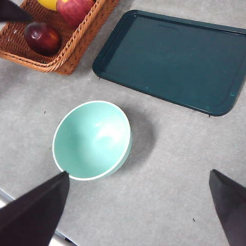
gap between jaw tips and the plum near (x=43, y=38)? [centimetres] 42.2 cm
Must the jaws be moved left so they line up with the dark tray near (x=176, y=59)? Nope
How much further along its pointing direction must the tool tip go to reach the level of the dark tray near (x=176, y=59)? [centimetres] 31.5 cm
